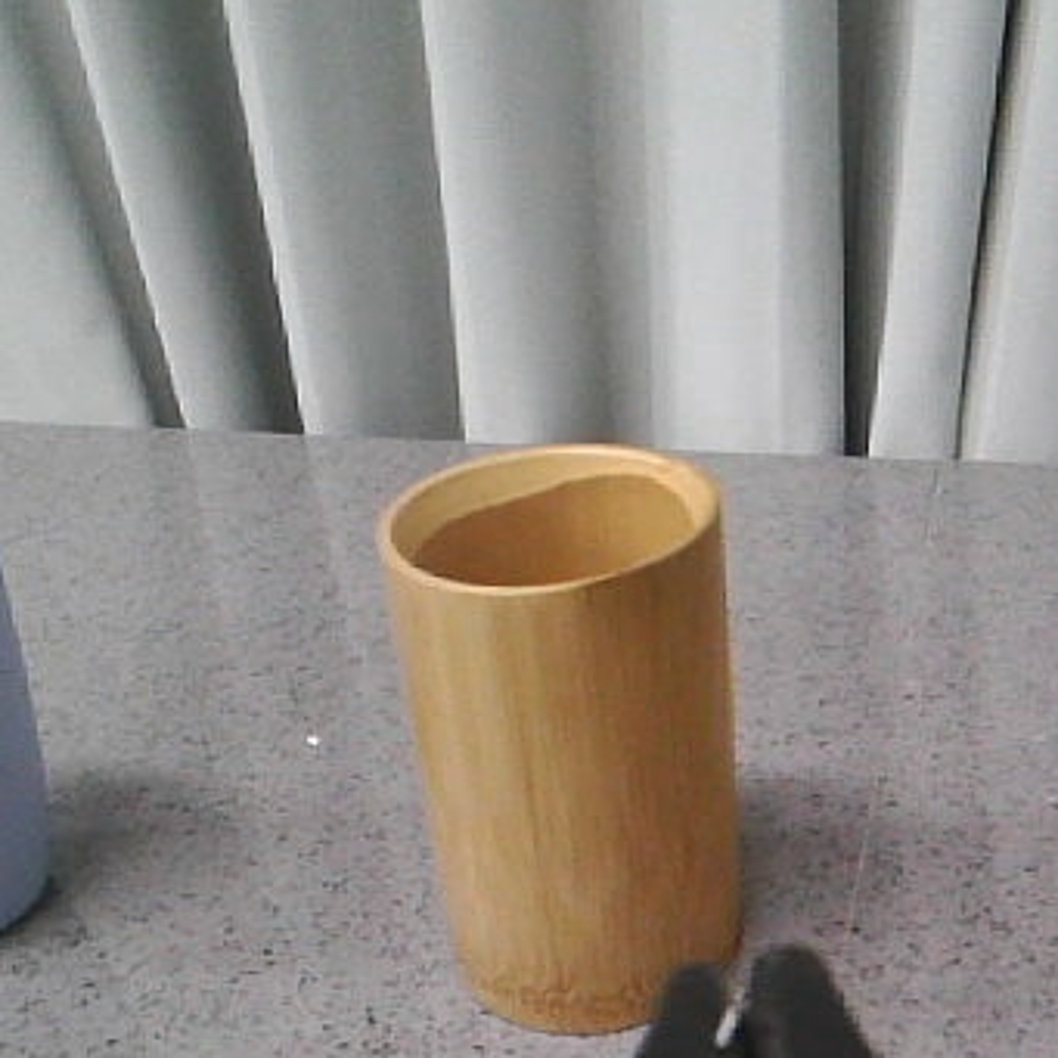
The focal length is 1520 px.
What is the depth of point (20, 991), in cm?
41.0
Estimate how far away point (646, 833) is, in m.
0.36
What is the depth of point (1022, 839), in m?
0.45
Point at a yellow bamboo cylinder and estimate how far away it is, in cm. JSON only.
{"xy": [519, 659], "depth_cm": 32.7}
